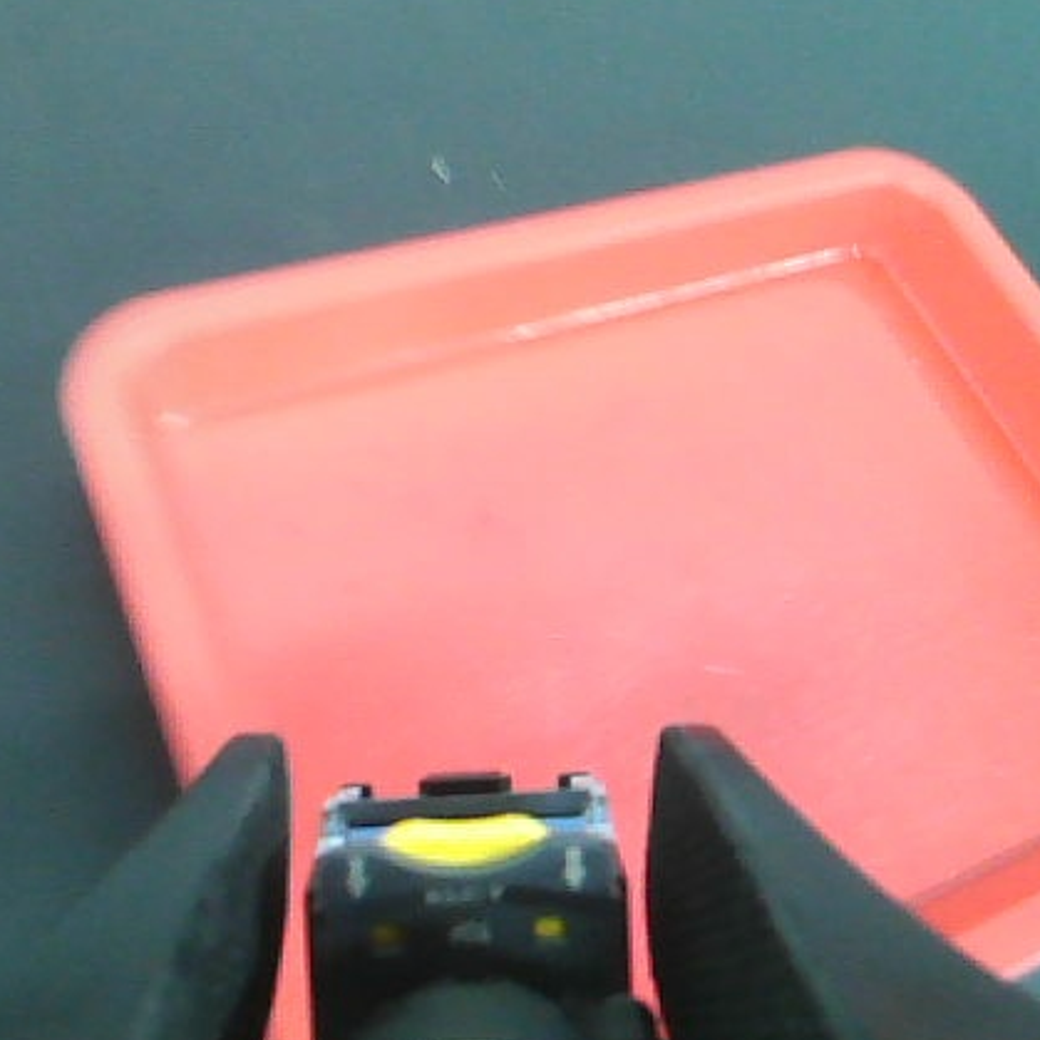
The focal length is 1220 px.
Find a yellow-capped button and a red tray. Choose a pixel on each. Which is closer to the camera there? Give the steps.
Yellow-capped button: pixel (425, 840), depth ≈ 10.9 cm
Red tray: pixel (758, 455), depth ≈ 43.1 cm
Compare the depths: 10.9 < 43.1
Answer: yellow-capped button
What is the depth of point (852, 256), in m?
0.477
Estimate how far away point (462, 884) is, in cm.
10.4
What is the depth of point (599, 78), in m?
0.524
